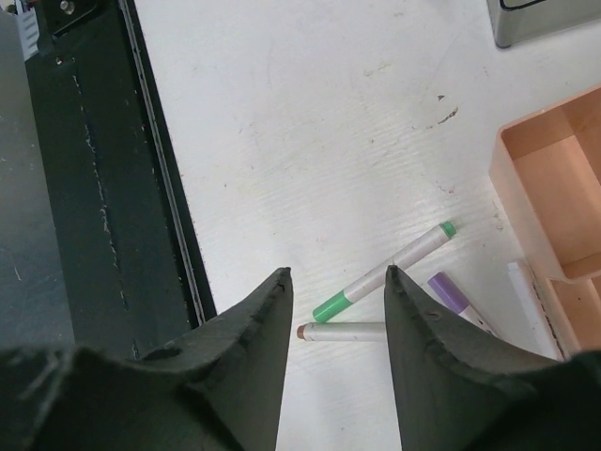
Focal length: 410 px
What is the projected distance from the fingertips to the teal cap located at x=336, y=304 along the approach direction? 7.0 cm.
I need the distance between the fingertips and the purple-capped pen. 15.4 cm.
